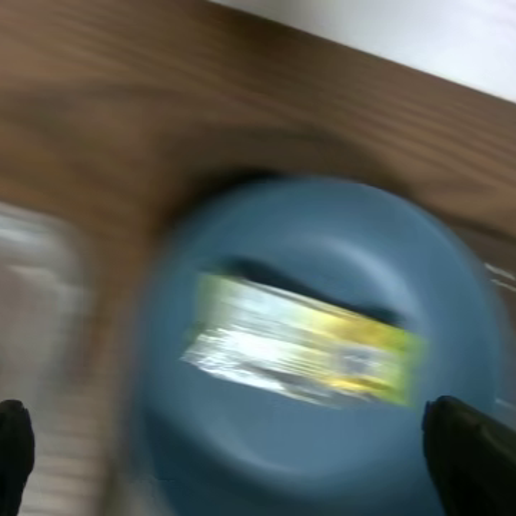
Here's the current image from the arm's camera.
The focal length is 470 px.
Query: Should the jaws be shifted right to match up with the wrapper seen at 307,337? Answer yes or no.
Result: yes
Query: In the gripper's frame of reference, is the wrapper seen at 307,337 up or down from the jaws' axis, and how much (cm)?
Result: It's 7.8 centimetres down in the gripper's frame.
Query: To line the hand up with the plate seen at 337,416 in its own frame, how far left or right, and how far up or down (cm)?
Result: Shift 6.8 centimetres right and 13.4 centimetres down.
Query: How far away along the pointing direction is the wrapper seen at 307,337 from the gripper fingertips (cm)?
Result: Approximately 13.8 centimetres.
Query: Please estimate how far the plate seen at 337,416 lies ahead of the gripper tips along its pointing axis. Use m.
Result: It's 0.137 metres.
